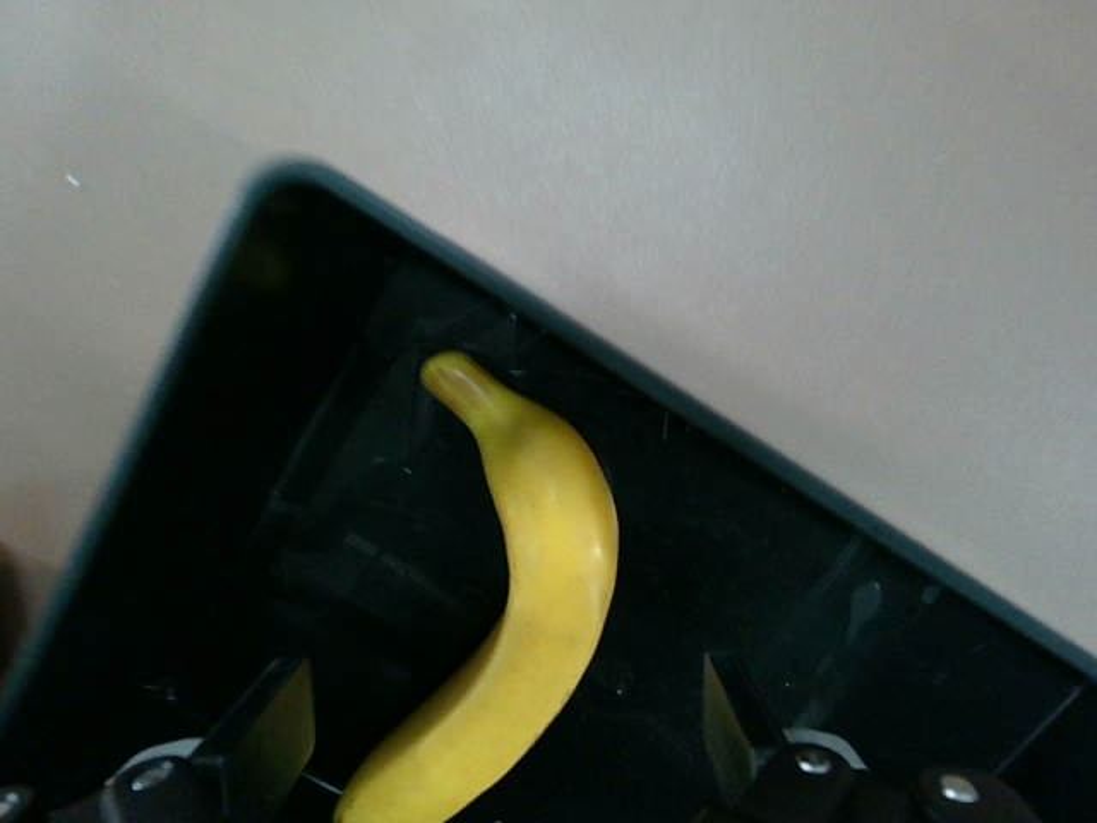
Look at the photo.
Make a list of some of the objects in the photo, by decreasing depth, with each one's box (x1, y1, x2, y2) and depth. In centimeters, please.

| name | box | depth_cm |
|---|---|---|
| black plastic tray | [0, 165, 1097, 823] | 24.7 |
| yellow banana | [336, 351, 617, 823] | 20.8 |

